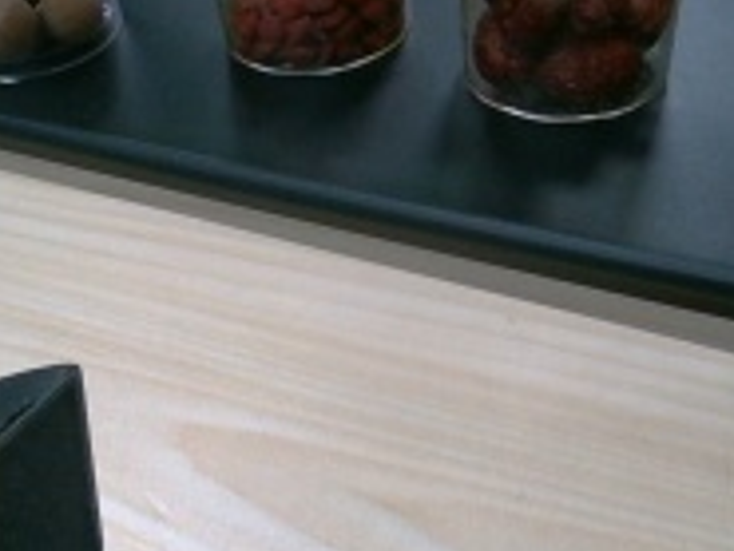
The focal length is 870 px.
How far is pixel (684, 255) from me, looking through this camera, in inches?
Approx. 7.9 inches.
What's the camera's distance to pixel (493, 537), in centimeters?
Approx. 16.6 centimeters.
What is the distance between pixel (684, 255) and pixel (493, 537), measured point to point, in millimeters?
Approx. 83 millimeters.
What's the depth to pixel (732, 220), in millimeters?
Approx. 218 millimeters.
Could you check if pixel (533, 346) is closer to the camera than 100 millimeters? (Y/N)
N.
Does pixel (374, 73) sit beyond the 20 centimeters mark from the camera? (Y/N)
Y.
